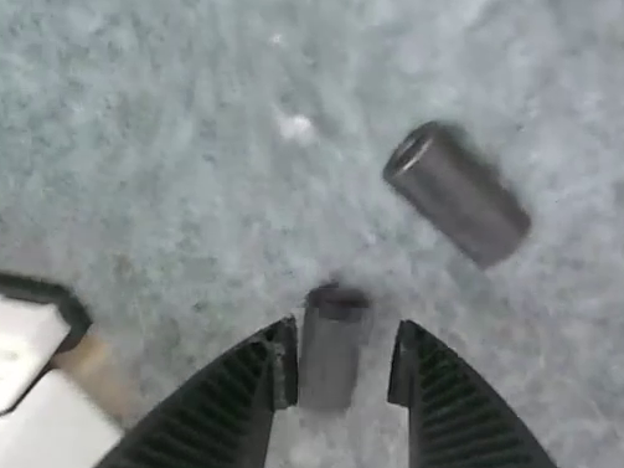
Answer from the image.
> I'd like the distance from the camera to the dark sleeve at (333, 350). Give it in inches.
roughly 6.0 inches
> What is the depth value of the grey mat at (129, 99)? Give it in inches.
roughly 5.7 inches
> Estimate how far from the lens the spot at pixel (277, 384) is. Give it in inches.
roughly 4.6 inches
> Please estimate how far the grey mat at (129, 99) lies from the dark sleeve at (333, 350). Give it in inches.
roughly 3.3 inches
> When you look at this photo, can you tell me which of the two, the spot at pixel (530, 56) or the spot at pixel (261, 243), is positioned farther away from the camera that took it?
the spot at pixel (261, 243)
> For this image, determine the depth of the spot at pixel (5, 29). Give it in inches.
roughly 5.6 inches
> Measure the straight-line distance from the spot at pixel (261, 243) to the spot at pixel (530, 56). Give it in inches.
roughly 3.2 inches
